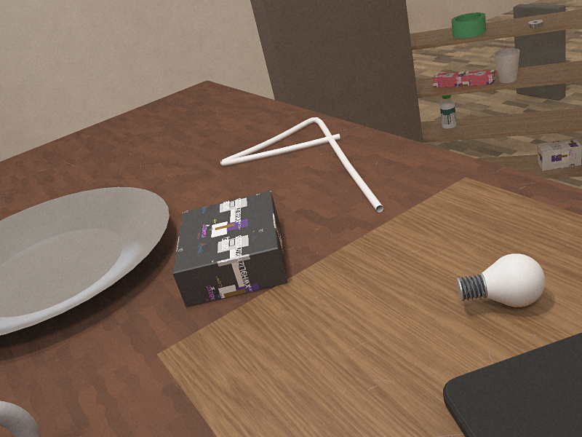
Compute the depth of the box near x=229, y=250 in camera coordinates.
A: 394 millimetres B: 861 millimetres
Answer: A: 394 millimetres
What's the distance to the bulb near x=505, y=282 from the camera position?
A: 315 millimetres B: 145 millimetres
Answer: A: 315 millimetres
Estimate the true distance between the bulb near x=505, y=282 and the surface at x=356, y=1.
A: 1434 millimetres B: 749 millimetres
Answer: A: 1434 millimetres
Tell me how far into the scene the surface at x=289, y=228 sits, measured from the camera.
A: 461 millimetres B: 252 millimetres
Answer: A: 461 millimetres
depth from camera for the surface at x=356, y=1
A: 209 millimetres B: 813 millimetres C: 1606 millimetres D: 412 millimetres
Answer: C: 1606 millimetres
